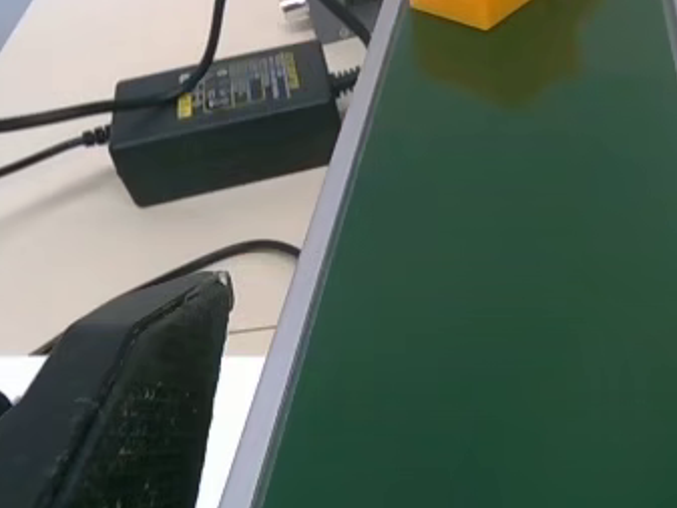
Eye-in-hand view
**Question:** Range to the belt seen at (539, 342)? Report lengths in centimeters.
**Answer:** 14.6

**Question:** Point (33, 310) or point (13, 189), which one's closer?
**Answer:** point (33, 310)

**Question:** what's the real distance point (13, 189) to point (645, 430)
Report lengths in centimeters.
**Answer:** 30.6

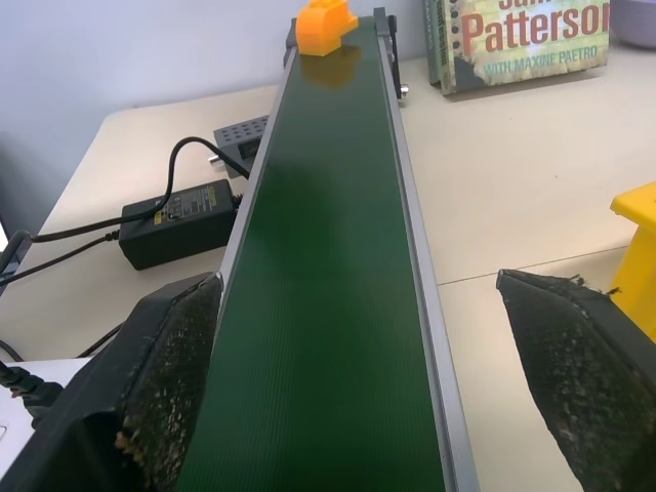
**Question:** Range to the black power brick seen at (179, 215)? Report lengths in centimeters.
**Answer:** 30.8

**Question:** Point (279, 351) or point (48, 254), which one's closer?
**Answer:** point (279, 351)

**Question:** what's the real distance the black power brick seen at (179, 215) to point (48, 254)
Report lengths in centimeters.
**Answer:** 13.5

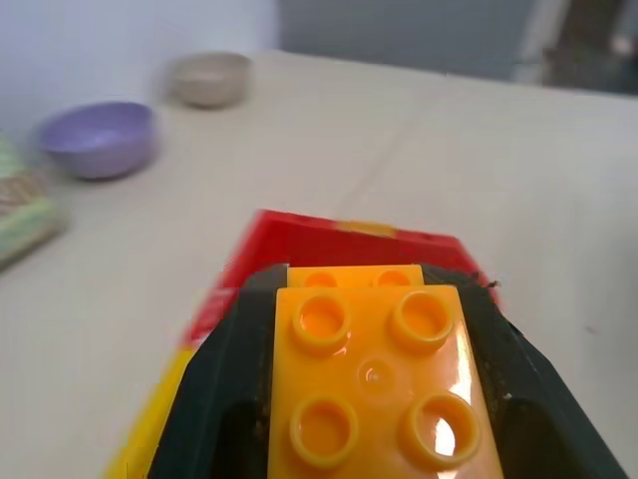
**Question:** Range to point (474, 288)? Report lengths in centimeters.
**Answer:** 7.4

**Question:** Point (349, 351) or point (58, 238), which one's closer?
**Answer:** point (349, 351)

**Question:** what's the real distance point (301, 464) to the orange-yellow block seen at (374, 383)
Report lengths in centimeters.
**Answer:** 1.5

